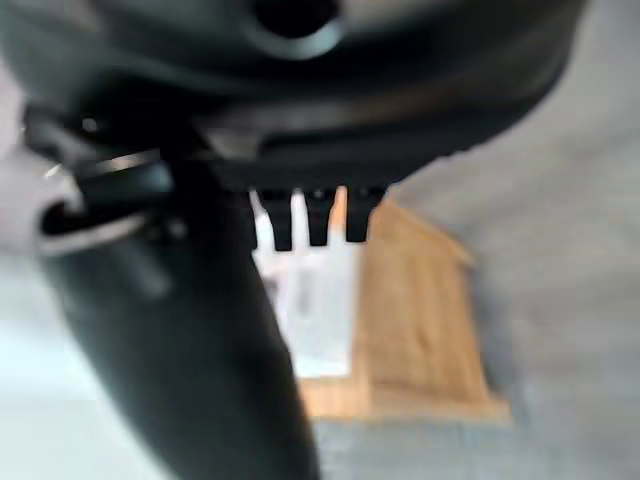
What is the depth value of pixel (516, 243)? (in meters) Round it. Answer: From the viewpoint of this photo, pixel (516, 243) is 0.63 metres away.
What is the depth value of pixel (169, 268)? (in meters) Round it. Answer: From the viewpoint of this photo, pixel (169, 268) is 0.07 metres away.
What is the depth value of pixel (204, 133)? (in meters) Round it. Answer: From the viewpoint of this photo, pixel (204, 133) is 0.06 metres away.
